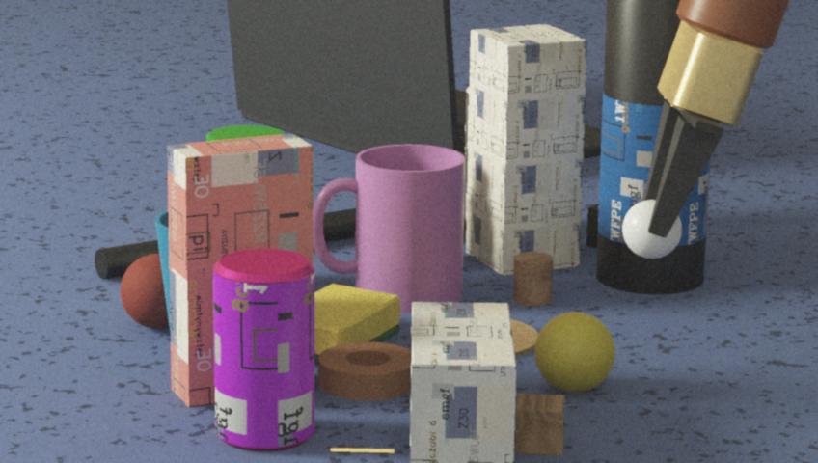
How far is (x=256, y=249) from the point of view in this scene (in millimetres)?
1517

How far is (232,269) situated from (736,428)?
36.1cm

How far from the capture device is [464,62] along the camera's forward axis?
8.742 ft

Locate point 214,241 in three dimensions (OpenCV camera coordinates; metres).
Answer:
(-0.132, 0.007, 1.548)

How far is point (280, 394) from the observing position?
1485 mm

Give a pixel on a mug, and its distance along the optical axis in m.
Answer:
[403,223], 1.757 m

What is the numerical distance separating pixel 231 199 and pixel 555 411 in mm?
262

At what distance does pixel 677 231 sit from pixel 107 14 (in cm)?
150.7

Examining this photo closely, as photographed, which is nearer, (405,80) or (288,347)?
(288,347)

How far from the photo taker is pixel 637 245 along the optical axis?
1.539 m

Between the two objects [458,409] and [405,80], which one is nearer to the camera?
[458,409]

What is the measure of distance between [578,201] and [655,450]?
41.1 centimetres

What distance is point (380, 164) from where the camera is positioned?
182.0 centimetres

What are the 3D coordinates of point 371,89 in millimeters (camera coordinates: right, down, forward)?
(-36, -137, 2195)

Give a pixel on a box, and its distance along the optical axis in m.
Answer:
[462,383], 1.440 m

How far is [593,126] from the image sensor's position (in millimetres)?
2369

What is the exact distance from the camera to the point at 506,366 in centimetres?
143.7

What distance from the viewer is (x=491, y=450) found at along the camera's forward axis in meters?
1.453

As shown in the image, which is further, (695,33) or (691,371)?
(691,371)
